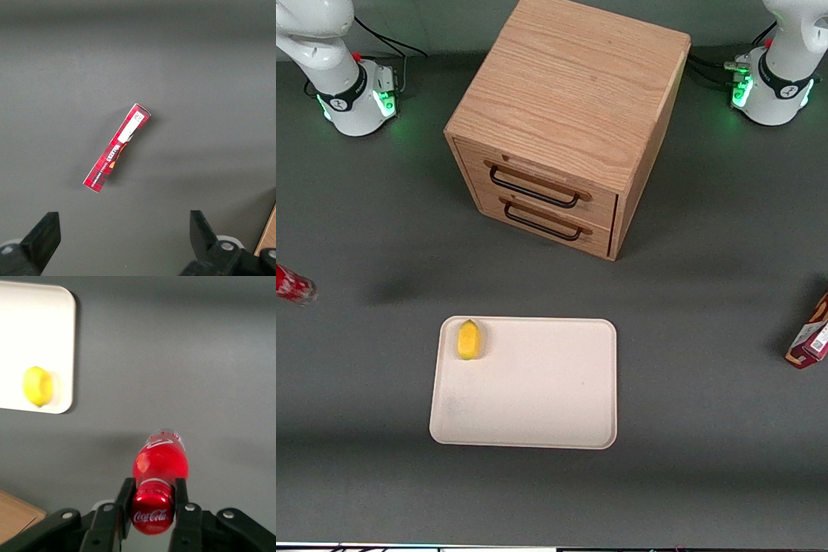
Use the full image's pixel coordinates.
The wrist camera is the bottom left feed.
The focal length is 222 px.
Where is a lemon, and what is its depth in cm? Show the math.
Position in the image: (37, 386)
Endpoints: (37, 367), (37, 406)
Size in pixels = 406 - 367 = 39 px
Actual size ≈ 8.1 cm
Depth = focal length · actual size / size in pixels = 222 · 8.1 / 39 = 46.1 cm
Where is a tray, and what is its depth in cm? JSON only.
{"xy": [14, 333], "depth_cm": 47.7}
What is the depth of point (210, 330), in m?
0.47
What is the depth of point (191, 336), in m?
0.47
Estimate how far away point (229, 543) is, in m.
0.09
